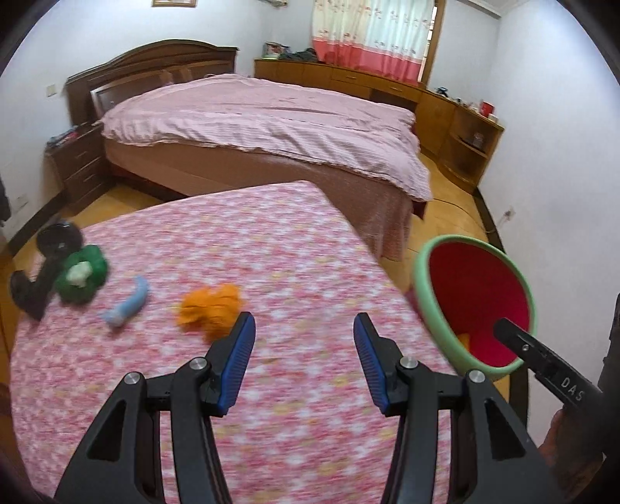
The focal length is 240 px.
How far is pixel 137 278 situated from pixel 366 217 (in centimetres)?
69.9

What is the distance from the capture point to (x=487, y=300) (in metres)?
0.36

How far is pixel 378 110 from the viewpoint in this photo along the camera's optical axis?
140.3cm

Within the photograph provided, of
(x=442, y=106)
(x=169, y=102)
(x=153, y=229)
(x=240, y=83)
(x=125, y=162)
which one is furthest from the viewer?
(x=442, y=106)

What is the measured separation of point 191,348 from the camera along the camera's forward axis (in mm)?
197

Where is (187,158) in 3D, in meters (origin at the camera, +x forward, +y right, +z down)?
(0.901, -0.533, -0.436)

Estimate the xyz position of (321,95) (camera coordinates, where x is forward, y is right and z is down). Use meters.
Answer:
(1.571, 0.109, -1.269)

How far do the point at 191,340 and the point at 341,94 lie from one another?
2231 millimetres

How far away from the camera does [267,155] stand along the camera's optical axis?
788 mm

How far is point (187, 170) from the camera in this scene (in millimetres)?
941

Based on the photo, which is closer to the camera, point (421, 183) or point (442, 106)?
point (421, 183)

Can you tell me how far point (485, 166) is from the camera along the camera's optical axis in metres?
1.71

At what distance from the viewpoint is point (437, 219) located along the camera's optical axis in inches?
59.03

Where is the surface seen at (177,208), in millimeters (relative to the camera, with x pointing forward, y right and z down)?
(335, -207, -77)

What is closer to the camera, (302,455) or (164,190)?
(302,455)

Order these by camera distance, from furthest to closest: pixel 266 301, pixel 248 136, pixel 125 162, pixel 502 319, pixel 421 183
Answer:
pixel 125 162, pixel 248 136, pixel 421 183, pixel 266 301, pixel 502 319

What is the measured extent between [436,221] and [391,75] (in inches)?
90.94

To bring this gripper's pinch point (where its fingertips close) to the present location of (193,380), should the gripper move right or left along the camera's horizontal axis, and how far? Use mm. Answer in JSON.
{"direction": "left", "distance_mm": 38}

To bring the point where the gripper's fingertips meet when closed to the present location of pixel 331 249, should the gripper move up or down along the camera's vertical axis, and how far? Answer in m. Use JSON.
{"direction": "up", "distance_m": 0.045}

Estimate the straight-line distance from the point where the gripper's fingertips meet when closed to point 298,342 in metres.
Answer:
0.10

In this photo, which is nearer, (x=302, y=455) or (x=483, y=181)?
(x=302, y=455)

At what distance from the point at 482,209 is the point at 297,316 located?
2168mm

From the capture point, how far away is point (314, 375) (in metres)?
0.20

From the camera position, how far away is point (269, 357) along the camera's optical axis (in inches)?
8.10

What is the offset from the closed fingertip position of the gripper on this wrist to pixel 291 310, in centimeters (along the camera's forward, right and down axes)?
(11.2, -1.6, 2.1)

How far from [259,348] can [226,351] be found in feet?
0.45

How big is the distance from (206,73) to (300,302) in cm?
274.7
